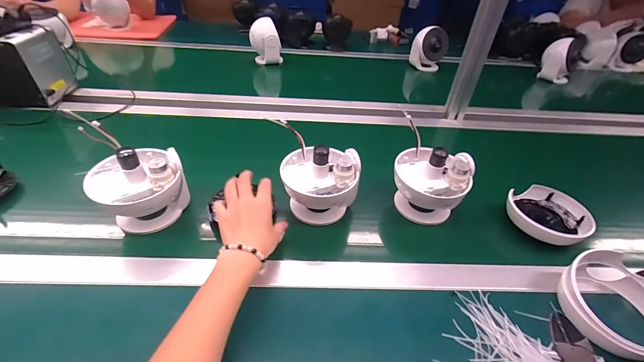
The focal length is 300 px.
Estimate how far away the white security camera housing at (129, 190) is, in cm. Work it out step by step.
Opposite edges: (83, 191), (189, 191)
True span ≈ 15.3 cm
Span in the image = 189 - 83 = 106 px
Distance from the camera = focal length × true span / span in the image = 300 × 15.3 / 106 = 43.3 cm
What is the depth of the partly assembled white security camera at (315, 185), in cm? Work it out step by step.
Opposite edges: (280, 176), (360, 176)
True span ≈ 12.6 cm
Span in the image = 360 - 280 = 80 px
Distance from the camera = focal length × true span / span in the image = 300 × 12.6 / 80 = 47.2 cm
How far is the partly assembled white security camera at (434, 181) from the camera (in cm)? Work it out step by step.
Opposite edges: (393, 173), (474, 173)
True span ≈ 12.9 cm
Span in the image = 474 - 393 = 81 px
Distance from the camera = focal length × true span / span in the image = 300 × 12.9 / 81 = 47.8 cm
